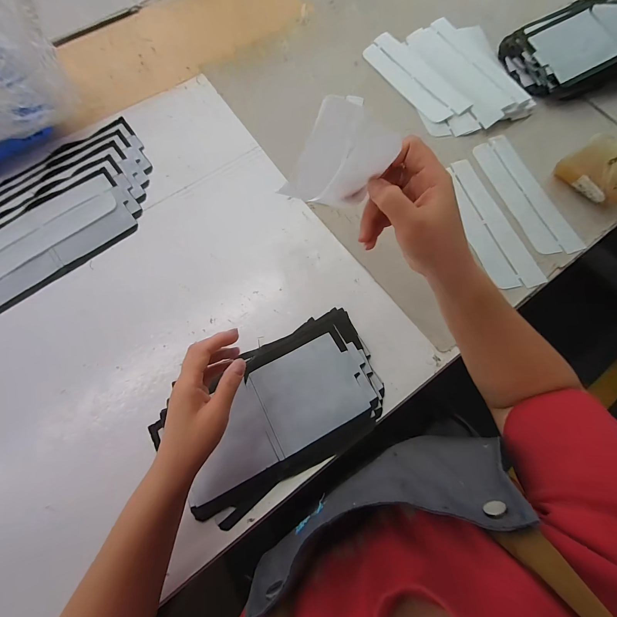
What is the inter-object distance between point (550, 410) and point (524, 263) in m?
0.238

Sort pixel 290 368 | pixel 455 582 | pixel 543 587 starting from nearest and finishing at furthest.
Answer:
pixel 543 587, pixel 455 582, pixel 290 368

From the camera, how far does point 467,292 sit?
25.1 centimetres

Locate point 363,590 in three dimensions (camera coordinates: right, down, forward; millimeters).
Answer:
(37, 189, 193)

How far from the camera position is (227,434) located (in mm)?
338

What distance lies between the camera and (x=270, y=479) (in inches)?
13.04

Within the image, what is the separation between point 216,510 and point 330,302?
0.286m

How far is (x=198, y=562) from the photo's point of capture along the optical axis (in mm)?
323

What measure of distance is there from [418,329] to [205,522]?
35.1 centimetres

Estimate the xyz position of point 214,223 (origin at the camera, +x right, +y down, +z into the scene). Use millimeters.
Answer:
(-149, -135, 456)

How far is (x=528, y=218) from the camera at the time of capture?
1.461 ft

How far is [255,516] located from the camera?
1.062 ft

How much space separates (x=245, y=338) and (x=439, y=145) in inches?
17.94

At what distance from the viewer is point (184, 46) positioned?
21.77 inches

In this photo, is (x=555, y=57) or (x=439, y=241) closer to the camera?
(x=439, y=241)

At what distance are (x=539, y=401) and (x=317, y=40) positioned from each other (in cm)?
71.2

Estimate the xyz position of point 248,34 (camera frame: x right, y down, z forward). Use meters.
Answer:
(-0.118, -0.538, 0.565)

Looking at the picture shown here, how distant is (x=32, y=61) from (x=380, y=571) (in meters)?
0.717

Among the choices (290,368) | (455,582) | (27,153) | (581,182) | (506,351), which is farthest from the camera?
(27,153)

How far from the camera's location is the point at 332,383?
14.08 inches

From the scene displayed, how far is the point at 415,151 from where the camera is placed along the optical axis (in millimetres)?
215

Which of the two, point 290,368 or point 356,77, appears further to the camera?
point 356,77
